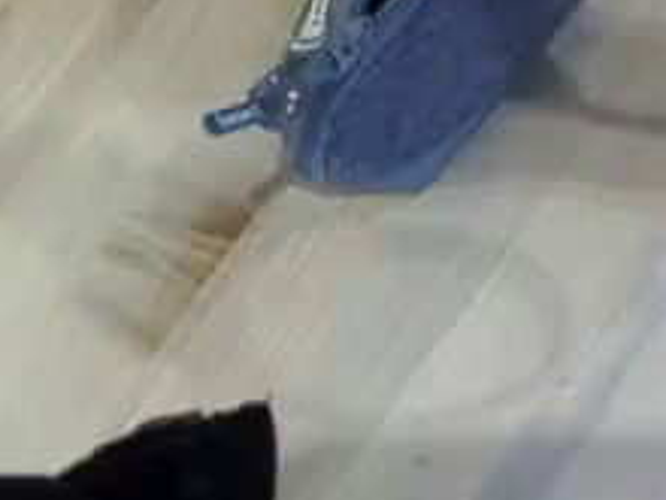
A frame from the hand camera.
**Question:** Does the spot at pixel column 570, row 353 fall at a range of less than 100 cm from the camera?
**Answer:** yes

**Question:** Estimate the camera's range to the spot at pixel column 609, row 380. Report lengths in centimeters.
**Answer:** About 42.8 cm.

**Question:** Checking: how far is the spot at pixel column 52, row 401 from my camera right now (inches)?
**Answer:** The camera is 17.4 in from the spot at pixel column 52, row 401.

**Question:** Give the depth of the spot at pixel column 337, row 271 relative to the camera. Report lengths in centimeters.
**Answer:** 44.6 cm from the camera.

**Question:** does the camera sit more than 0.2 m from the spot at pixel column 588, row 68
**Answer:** yes

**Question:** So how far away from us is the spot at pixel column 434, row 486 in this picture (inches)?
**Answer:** Looks like 16.7 in.

